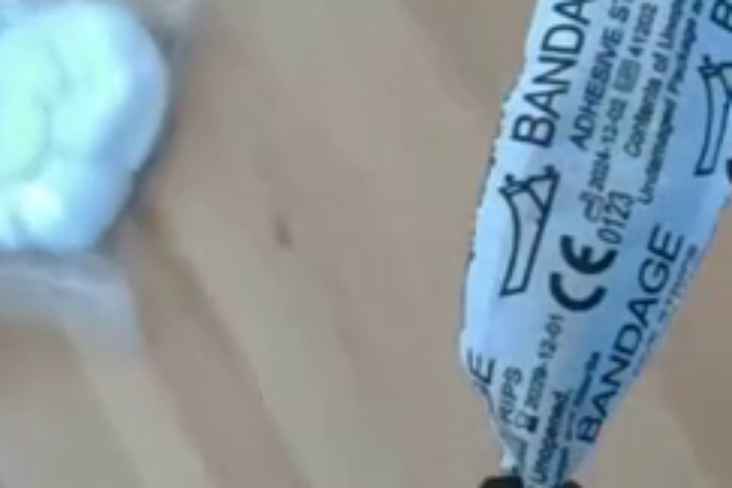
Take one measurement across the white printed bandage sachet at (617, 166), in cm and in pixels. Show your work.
Physical size ≈ 2.4 cm
Edge pixels: (498, 131), (727, 198)
Apparent size = √((727 − 498)² + (198 − 131)²) = 239 px
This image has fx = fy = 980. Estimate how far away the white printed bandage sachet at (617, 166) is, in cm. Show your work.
Distance = focal length × physical size / apparent size = 980 × 2.4 / 239 = 9.8 cm
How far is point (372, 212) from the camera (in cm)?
27.3
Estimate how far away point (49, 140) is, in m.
0.284
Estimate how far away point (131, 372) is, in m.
0.292
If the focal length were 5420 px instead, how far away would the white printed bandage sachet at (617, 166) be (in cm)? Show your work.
Distance = focal length × physical size / apparent size = 5420 × 2.4 / 239 = 54.4 cm
